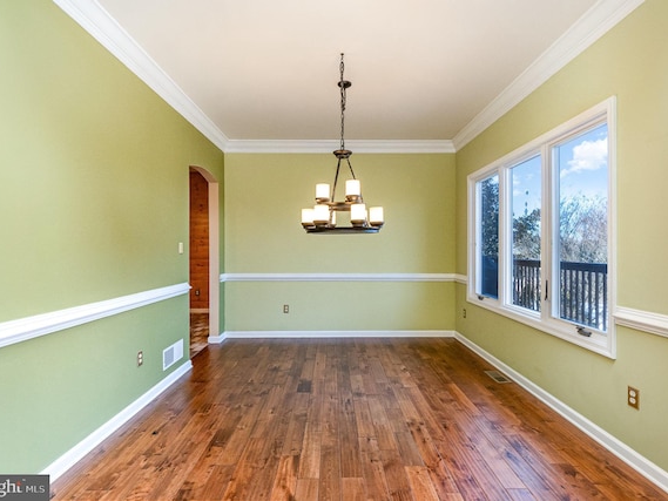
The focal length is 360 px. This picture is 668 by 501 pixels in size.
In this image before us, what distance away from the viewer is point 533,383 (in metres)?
3.05

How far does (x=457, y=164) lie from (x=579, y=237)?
2.71 meters

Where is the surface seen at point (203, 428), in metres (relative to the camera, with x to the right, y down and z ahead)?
(-0.91, 1.25, 2.55)

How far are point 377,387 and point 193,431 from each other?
1.55 meters

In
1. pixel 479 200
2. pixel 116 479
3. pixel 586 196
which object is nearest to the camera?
pixel 116 479

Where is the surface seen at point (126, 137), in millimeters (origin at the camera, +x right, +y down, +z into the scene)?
(-1535, -835, 2717)

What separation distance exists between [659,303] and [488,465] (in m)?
1.29

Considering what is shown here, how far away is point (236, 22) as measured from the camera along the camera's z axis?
7.88 ft

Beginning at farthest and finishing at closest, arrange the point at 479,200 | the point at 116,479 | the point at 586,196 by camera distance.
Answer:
the point at 479,200 > the point at 586,196 > the point at 116,479

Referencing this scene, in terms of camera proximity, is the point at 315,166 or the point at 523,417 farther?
the point at 315,166

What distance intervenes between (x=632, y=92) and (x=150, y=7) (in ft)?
9.55

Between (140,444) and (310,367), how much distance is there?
5.80 feet

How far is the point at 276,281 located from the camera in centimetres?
515

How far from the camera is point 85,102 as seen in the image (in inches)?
89.4

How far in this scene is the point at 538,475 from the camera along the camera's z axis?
197 centimetres

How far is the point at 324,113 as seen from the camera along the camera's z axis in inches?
156

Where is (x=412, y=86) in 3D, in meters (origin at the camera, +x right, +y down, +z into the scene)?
(0.73, -1.51, 3.29)

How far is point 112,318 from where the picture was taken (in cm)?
254

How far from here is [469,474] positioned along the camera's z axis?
199 centimetres

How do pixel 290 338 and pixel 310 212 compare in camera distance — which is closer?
pixel 310 212

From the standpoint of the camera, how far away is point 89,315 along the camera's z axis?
2.27 metres

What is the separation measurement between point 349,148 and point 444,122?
53.3 inches

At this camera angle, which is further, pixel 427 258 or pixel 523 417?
pixel 427 258
